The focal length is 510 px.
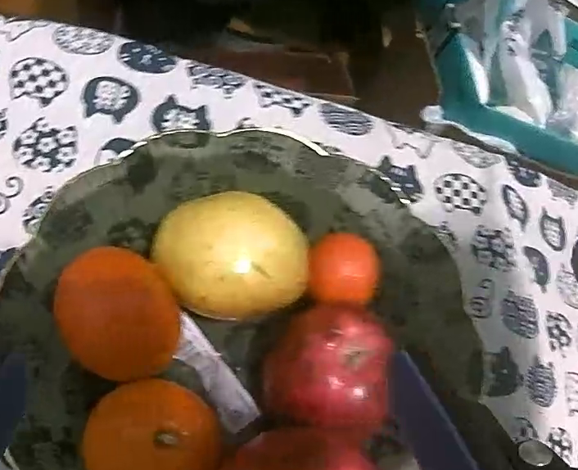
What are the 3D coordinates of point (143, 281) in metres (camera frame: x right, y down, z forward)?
(-0.065, 0.021, 0.219)

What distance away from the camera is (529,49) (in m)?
0.518

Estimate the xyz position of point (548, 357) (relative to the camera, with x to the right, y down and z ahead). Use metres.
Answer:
(0.188, 0.088, 0.320)

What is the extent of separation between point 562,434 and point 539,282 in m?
0.116

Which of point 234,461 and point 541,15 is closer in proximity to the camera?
point 234,461

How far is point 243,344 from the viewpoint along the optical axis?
0.276 metres

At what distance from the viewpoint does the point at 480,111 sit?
0.470 metres

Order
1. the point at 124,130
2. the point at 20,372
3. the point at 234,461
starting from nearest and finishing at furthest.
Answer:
the point at 20,372
the point at 234,461
the point at 124,130

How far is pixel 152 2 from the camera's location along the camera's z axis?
0.689m

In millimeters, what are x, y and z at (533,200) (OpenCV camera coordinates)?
(202, -26, 377)

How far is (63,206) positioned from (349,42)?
0.618 meters

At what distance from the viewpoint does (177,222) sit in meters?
0.243

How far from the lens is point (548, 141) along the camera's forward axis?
0.490 meters

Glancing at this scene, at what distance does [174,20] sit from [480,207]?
22.53 inches

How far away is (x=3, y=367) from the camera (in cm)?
9.1

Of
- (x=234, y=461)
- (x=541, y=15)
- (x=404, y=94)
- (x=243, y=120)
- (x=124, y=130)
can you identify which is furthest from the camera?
(x=404, y=94)

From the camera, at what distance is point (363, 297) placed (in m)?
0.270

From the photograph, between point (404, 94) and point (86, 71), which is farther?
point (404, 94)

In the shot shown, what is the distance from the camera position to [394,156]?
0.355 metres

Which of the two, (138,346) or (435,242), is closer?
(138,346)

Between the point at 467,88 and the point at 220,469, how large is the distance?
1.420ft

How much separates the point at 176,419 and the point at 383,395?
3.82 inches

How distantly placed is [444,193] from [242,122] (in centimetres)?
15.4
